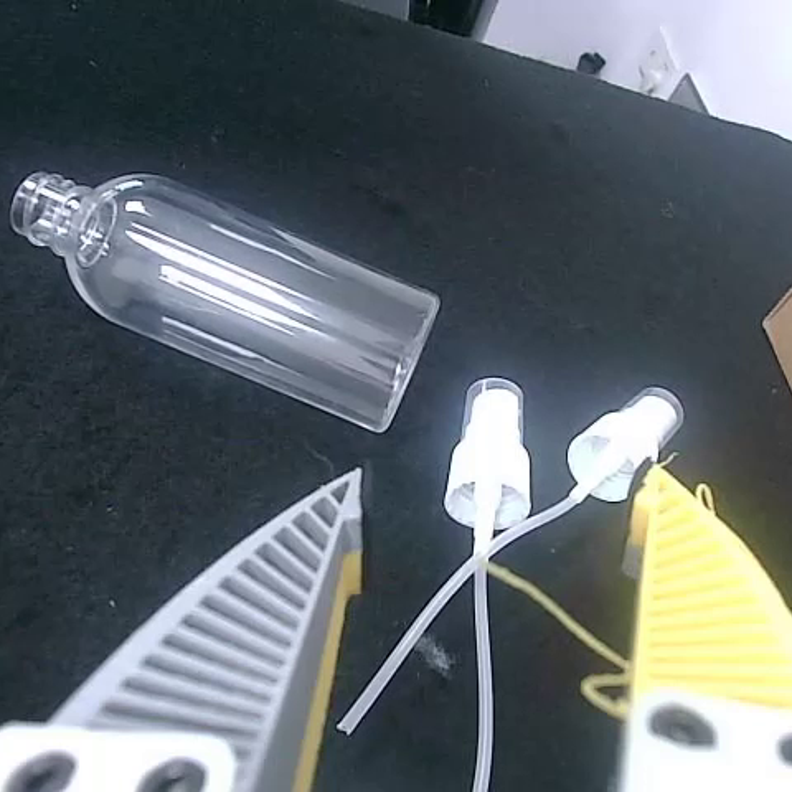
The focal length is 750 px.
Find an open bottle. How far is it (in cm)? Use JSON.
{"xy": [246, 304], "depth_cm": 20.5}
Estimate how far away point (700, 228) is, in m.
0.364
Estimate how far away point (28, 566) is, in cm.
17.4
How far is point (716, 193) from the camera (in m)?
0.390
